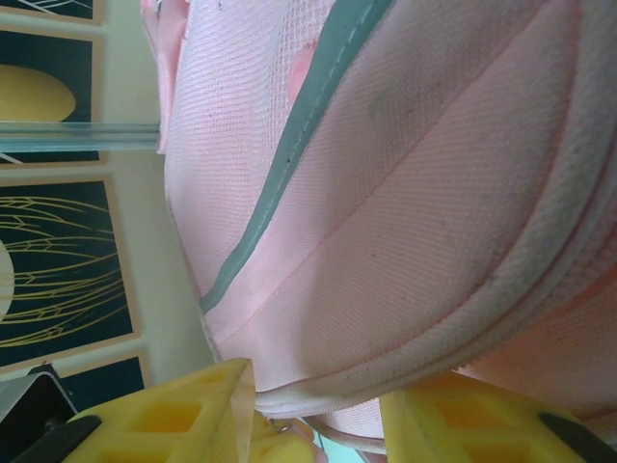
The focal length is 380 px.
From the fingertips, the distance to the grey strip @ 352,21 comes to 0.079 metres.
